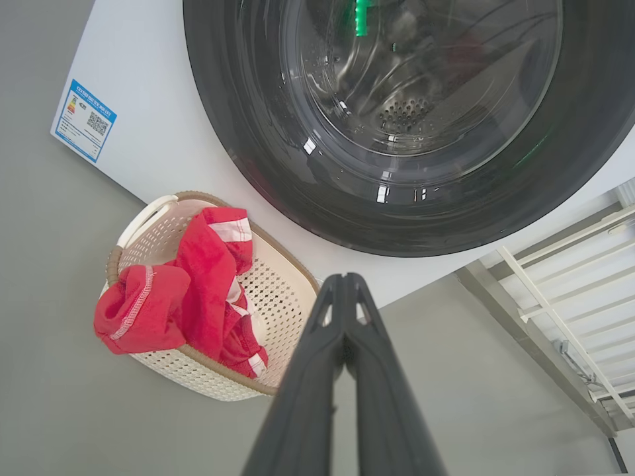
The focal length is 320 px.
The width across the small blue sticker at column 86, row 121 works out to 77 mm.
Measured point to point, the basket at column 280, row 285 and the small blue sticker at column 86, row 121 are 393 mm apart.
